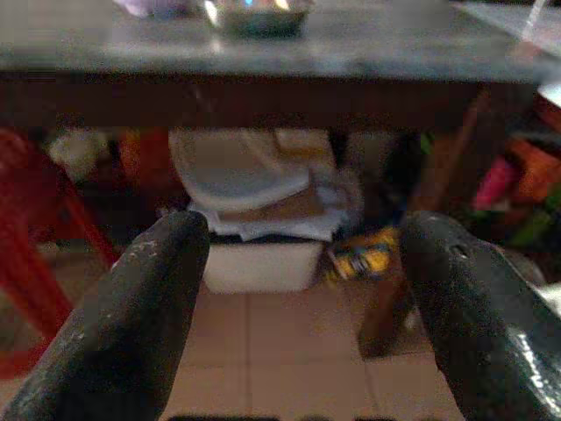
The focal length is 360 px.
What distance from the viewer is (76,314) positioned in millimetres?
61

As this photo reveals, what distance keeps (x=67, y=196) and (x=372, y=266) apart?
73.9cm

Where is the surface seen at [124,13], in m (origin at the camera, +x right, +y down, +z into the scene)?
(-0.176, -0.213, 0.389)

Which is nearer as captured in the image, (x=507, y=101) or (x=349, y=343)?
(x=507, y=101)

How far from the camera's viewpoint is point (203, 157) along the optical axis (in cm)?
81.4

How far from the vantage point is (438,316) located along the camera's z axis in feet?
0.255

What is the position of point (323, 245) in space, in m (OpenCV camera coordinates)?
(0.100, 0.093, 0.916)

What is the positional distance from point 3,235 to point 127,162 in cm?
35.1

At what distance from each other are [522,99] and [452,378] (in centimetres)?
42.8

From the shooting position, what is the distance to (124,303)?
0.062 metres

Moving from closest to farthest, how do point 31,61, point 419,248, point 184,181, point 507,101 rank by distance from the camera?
point 419,248 → point 31,61 → point 507,101 → point 184,181

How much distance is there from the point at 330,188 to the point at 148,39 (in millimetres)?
613

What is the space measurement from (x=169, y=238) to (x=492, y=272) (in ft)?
0.215

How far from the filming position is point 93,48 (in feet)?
1.072

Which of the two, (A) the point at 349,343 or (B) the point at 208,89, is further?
(A) the point at 349,343

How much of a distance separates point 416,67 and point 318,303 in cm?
65.8

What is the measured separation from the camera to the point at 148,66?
0.343 metres

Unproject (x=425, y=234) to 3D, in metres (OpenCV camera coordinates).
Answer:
(0.034, 0.006, 0.087)

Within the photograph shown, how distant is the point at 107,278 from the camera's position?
66 millimetres

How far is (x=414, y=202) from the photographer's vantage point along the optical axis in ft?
1.840

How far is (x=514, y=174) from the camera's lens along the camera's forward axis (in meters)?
0.860

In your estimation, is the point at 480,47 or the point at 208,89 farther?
the point at 480,47

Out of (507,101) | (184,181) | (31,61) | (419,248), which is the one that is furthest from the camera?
(184,181)
